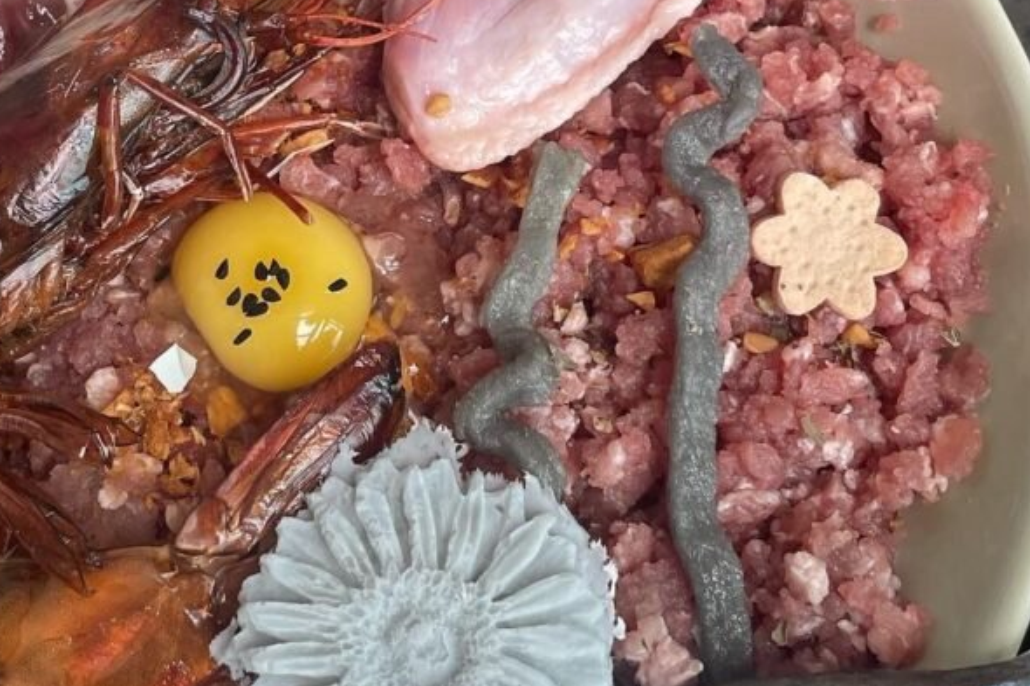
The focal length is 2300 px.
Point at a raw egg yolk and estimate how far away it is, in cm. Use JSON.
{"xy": [274, 288], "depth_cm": 28.2}
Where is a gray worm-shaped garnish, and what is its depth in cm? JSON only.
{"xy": [704, 353], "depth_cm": 27.4}
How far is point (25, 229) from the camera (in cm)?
28.6
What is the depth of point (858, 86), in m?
0.287
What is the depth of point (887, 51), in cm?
29.1
